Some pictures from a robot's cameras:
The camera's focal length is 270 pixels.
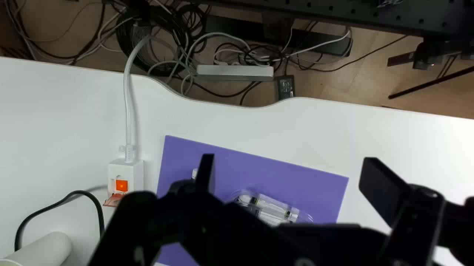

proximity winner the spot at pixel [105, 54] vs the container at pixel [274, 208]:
The container at pixel [274, 208]
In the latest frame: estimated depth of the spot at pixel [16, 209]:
54.7 cm
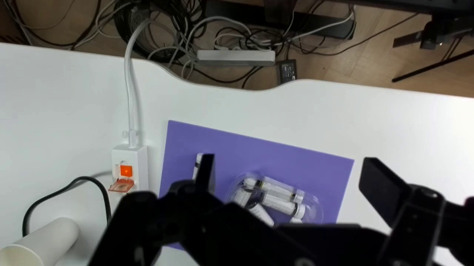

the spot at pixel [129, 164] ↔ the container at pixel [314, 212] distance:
33.7 cm
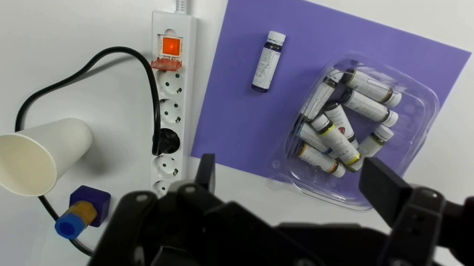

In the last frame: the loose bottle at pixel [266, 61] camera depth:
35.2 cm
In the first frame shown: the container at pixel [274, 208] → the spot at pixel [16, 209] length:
51.6 cm
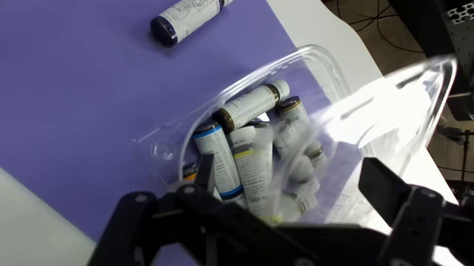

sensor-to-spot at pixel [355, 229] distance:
9.6 cm
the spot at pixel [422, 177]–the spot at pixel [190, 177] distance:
39.0 cm
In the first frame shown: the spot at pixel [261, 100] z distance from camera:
127.7 cm
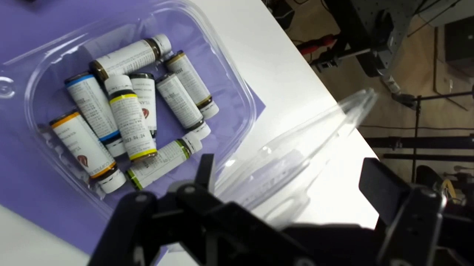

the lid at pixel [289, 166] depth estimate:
40.3 cm
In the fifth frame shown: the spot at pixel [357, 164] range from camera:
50.9 cm
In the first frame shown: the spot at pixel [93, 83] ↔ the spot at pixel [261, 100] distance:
87.9 cm
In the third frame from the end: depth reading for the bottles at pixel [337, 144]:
37.3 cm
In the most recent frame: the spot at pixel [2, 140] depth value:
21.8 cm
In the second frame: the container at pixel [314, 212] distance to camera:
48.7 cm
